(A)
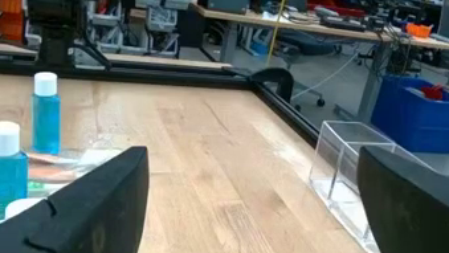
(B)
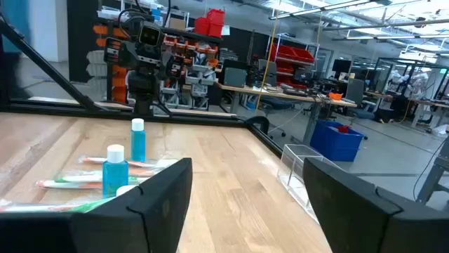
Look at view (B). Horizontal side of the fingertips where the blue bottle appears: left
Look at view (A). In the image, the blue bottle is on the left.
